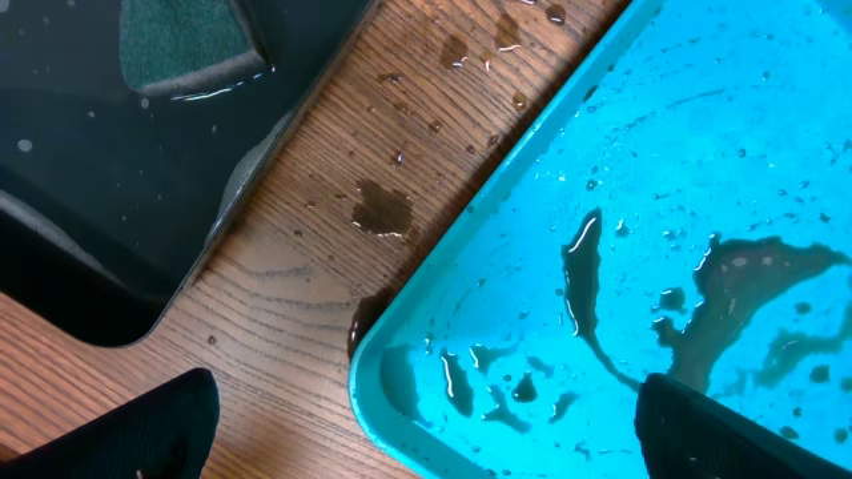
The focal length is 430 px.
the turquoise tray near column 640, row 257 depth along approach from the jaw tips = 4.5 in
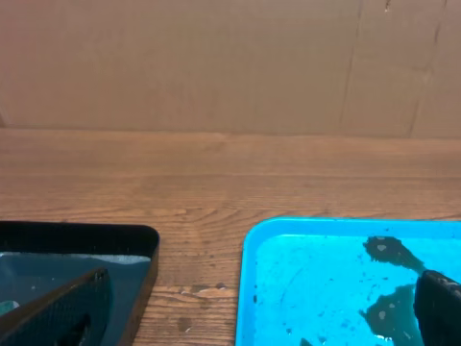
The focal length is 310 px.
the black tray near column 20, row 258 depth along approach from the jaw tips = 6.6 in
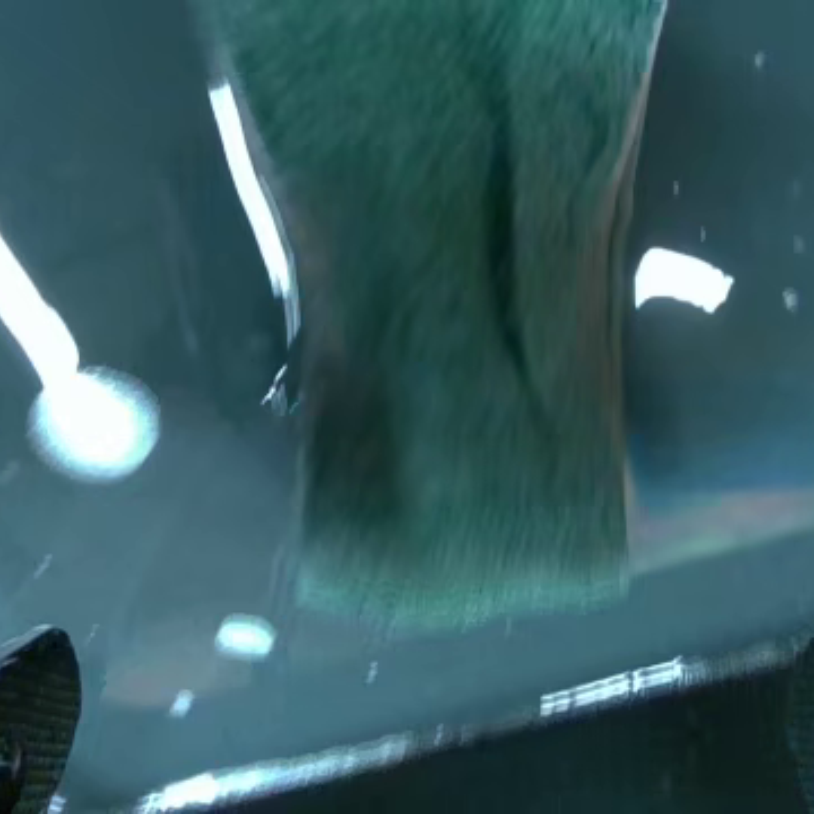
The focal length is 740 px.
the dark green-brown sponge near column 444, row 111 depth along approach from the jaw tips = 1.3 in
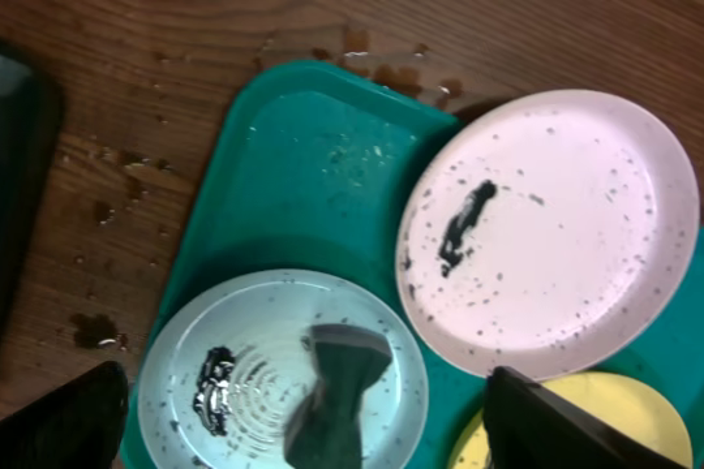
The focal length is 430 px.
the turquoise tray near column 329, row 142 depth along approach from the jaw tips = 7.5 in
